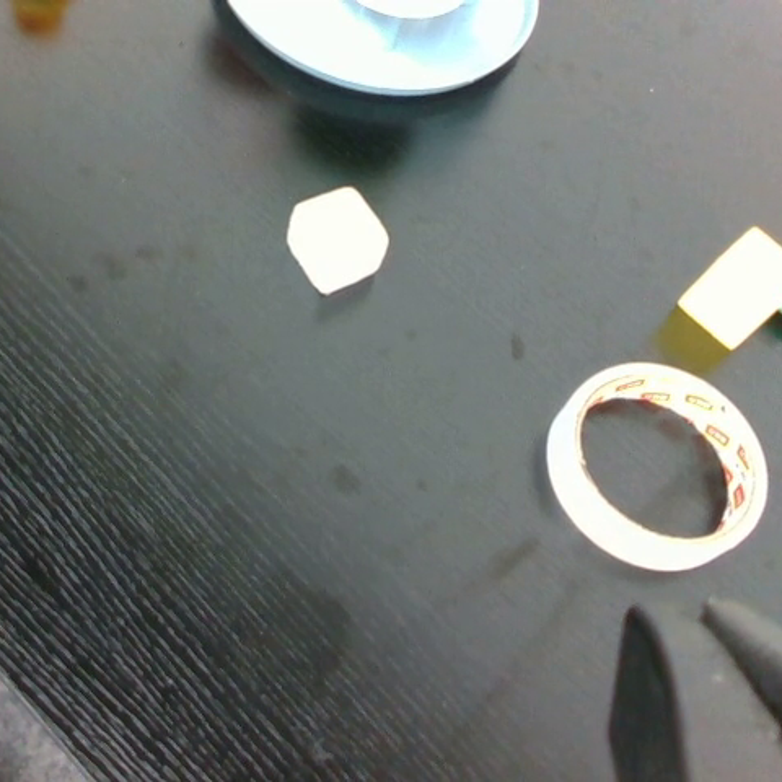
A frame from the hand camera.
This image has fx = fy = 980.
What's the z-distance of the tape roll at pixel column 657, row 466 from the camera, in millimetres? about 449 millimetres
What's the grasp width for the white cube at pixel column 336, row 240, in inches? about 1.7 inches
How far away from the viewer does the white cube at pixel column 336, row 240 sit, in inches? about 17.9 inches
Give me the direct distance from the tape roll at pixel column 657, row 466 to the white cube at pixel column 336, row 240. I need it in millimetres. about 179 millimetres
